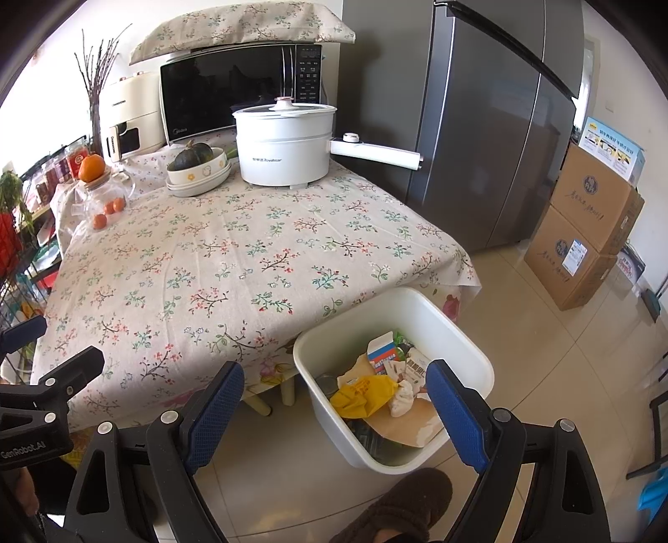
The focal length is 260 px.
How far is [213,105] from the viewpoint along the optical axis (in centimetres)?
49.5

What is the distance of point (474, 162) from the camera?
0.559m

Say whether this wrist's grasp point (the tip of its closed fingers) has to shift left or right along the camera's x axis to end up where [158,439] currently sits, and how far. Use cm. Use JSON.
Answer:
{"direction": "left", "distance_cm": 5.5}

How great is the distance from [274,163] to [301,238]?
206mm

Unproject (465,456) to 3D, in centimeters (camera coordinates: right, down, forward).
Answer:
(4.3, 5.4, 6.5)

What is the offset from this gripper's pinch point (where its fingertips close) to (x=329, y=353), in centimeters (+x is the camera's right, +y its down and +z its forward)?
(-1.1, 5.7, 26.4)

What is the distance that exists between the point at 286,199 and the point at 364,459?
18.45 inches

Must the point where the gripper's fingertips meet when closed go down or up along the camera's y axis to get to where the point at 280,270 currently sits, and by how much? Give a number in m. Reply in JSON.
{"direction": "up", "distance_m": 0.068}

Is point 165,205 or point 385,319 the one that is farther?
point 165,205

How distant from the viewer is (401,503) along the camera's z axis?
307mm

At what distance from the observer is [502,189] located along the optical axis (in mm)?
681

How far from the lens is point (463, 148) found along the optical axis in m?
0.515

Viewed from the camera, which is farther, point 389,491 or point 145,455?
point 389,491

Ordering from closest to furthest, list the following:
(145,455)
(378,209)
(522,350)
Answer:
(145,455) < (378,209) < (522,350)

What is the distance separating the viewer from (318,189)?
533 millimetres

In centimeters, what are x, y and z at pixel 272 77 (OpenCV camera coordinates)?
(-17.5, -59.3, 50.1)

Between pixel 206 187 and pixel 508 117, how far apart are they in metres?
0.829

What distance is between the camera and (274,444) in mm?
451

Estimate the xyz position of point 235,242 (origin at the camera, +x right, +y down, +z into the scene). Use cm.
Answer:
(-16.1, -8.3, 38.4)

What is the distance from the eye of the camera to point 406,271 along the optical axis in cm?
35.4

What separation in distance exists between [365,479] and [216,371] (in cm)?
37.3

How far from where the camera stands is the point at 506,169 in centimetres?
62.2

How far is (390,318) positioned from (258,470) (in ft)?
1.303

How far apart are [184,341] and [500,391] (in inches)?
27.30

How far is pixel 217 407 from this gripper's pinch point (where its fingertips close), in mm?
66

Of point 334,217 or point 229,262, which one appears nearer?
point 229,262

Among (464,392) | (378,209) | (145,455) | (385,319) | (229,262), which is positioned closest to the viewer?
(145,455)
